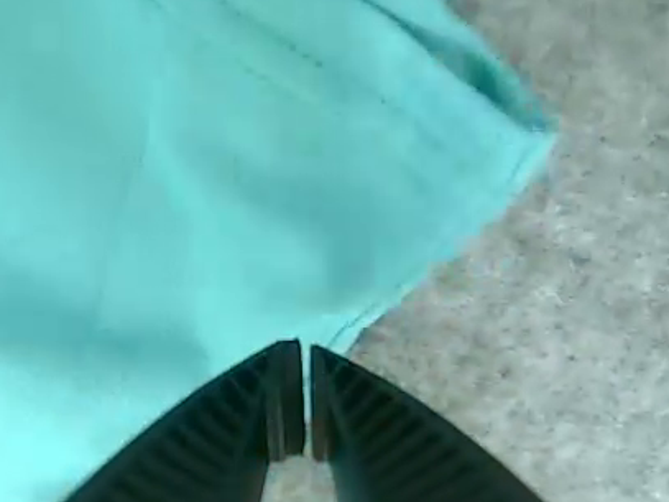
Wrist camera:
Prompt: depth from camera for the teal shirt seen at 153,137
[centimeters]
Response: around 15 cm

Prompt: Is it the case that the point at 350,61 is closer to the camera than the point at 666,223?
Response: yep

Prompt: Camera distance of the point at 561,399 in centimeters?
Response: around 18 cm

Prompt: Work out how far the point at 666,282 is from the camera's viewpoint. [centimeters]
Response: around 17 cm

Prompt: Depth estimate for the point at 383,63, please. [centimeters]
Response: around 14 cm

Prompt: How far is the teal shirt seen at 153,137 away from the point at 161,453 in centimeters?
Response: around 7 cm

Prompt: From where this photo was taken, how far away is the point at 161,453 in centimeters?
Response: around 10 cm

